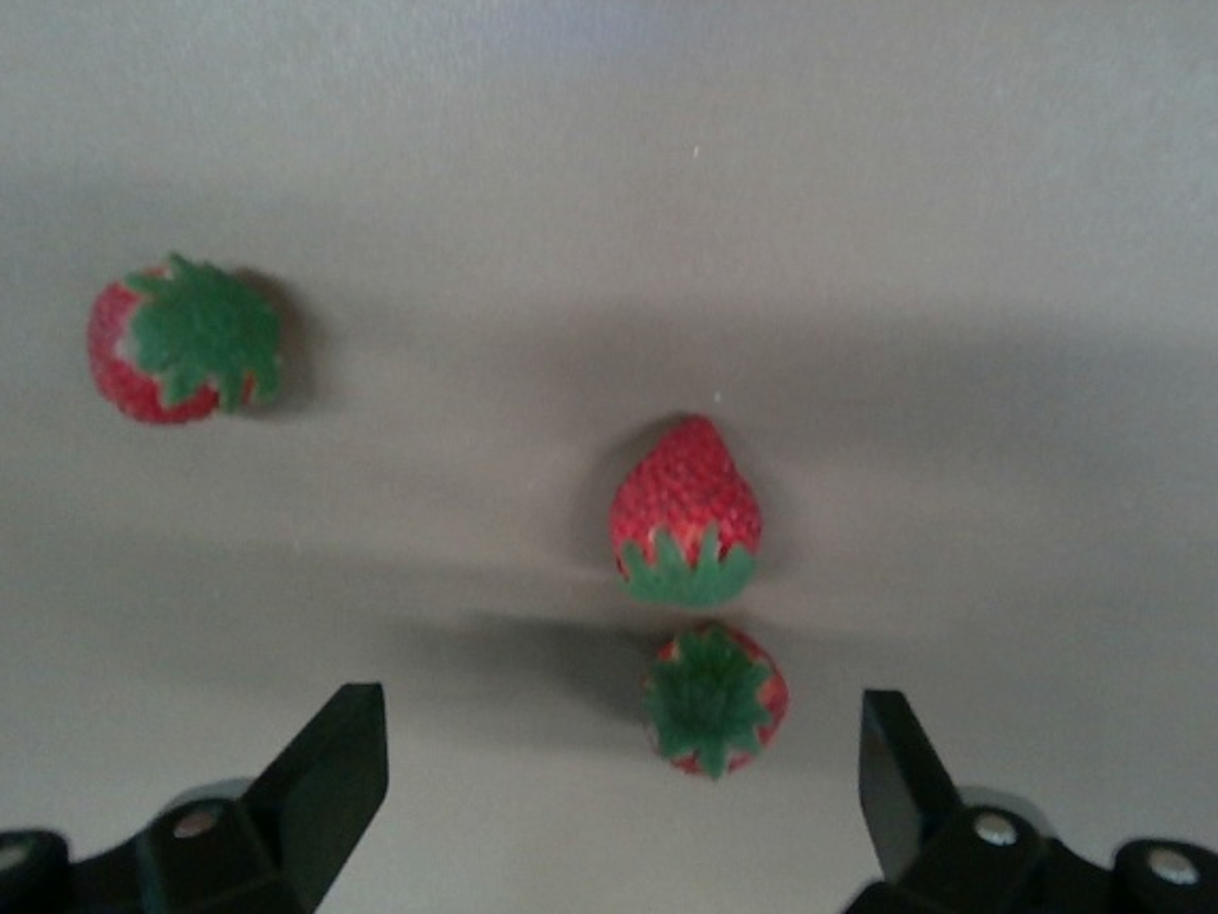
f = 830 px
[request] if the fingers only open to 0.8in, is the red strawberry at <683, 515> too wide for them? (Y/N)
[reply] Y
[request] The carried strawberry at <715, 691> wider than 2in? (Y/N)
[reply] N
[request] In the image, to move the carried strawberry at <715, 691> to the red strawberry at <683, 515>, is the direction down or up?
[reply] up
